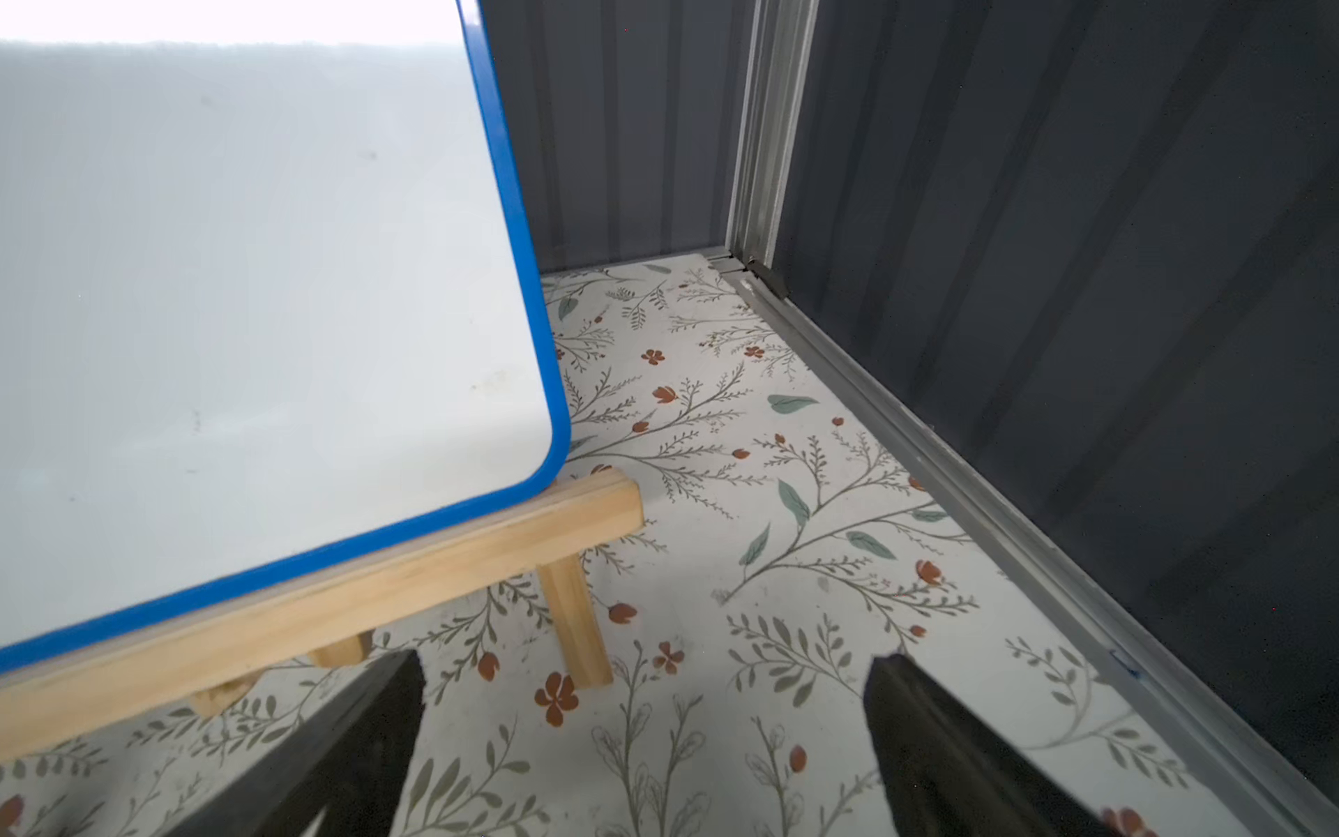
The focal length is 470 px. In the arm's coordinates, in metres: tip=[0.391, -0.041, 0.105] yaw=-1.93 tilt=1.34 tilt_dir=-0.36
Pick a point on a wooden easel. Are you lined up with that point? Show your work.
Wooden easel: pixel (463, 550)
Going straight down, the gripper lands at: (646, 810)
Error right in the image: about -0.051 m
Error up in the image: about 0.032 m
Image right, in the arm's axes = (cos(yaw), sin(yaw)) = (cos(-1.93), sin(-1.93)) = (-0.352, -0.936)
Image up, in the arm's axes = (-sin(yaw), cos(yaw)) = (0.936, -0.352)
Move = error right * image right + error up * image up = -0.051 * (-0.352, -0.936) + 0.032 * (0.936, -0.352) = (0.048, 0.036) m
Goal = tip + move = (0.391, -0.041) + (0.048, 0.036) = (0.439, -0.005) m
Distance to move = sqrt(0.048^2 + 0.036^2) = 0.060 m
Lined up (within 0.02 m)? 0.060 >= 0.02, so no
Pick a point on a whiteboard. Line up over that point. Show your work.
Whiteboard: pixel (239, 289)
Going straight down, the gripper lands at: (646, 810)
Error right in the image: about -0.096 m
Error up in the image: about 0.056 m
Image right, in the arm's axes = (cos(yaw), sin(yaw)) = (cos(-1.93), sin(-1.93)) = (-0.352, -0.936)
Image up, in the arm's axes = (-sin(yaw), cos(yaw)) = (0.936, -0.352)
Move = error right * image right + error up * image up = -0.096 * (-0.352, -0.936) + 0.056 * (0.936, -0.352) = (0.086, 0.070) m
Goal = tip + move = (0.391, -0.041) + (0.086, 0.070) = (0.477, 0.029) m
Distance to move = sqrt(0.086^2 + 0.070^2) = 0.111 m
Lined up to begin with (within 0.02 m)? 0.111 >= 0.02, so no
